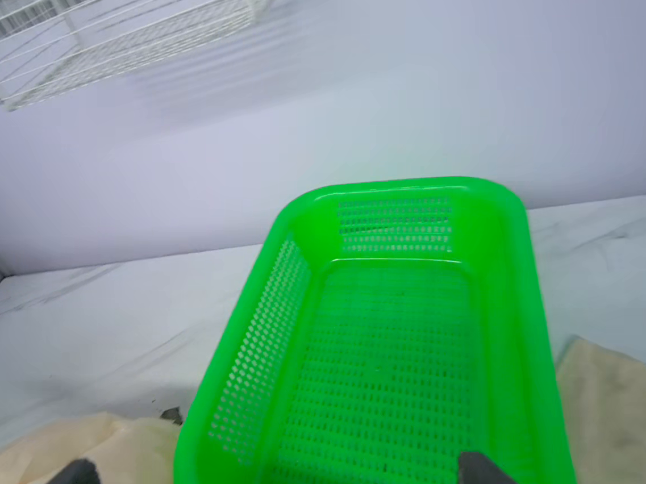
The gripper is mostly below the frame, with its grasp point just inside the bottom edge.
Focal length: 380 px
**Question:** How far apart sideways are the gripper tips and the green basket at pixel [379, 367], and in what direction? Reply in plain English.
**Answer:** Seen from the wrist camera, the green basket is offset from the fingertips by 0.115 m right.

**Question:** How much does the wrist need to advance for the fingertips to be even with the green basket? Reply in plain English.
**Answer:** The forward offset of the green basket from the gripper's fingertips along the gripper's pointing direction is 0.246 m.

